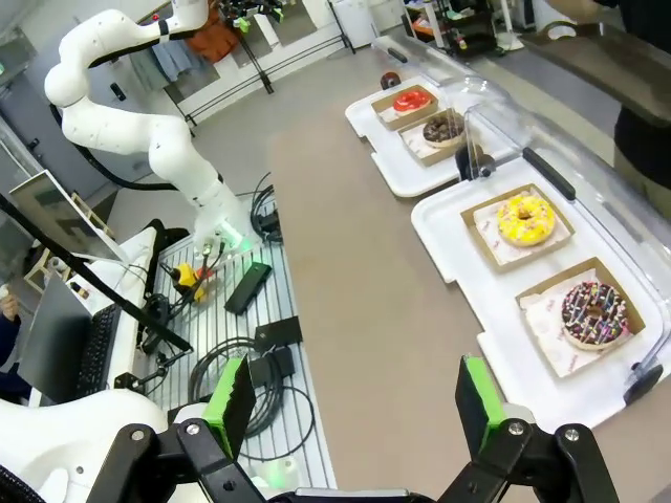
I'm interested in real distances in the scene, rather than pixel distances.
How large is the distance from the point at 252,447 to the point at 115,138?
0.763 m

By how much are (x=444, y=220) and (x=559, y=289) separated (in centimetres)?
23.4

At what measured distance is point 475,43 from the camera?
2.670 metres

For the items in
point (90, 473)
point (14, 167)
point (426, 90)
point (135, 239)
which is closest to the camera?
point (90, 473)

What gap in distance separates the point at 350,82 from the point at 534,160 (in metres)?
3.069

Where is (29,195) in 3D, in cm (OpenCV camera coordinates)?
(-94.1, -19.8, 88.1)

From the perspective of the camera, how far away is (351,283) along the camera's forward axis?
2.095 ft

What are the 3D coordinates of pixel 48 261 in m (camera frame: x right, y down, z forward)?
(-2.201, 0.012, 2.317)

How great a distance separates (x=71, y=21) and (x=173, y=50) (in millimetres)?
1279

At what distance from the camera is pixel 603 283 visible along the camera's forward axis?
431 mm

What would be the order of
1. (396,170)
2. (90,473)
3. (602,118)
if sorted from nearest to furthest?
(90,473) → (396,170) → (602,118)

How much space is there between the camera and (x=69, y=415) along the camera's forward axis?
300mm

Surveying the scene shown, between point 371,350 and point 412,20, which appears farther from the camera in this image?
point 412,20

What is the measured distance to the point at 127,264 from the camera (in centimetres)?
100.2

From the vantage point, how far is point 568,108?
1.996 m

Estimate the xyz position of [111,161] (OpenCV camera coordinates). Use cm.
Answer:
(-263.0, -114.5, 380.3)

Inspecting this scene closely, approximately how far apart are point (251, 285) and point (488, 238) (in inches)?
23.06

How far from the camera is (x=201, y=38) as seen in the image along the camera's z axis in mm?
3300

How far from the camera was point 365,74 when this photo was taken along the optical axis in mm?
3082

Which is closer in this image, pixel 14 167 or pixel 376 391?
pixel 376 391

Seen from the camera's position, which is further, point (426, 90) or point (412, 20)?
point (412, 20)

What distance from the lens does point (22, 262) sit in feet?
7.964

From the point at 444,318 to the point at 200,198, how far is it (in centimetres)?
71.0
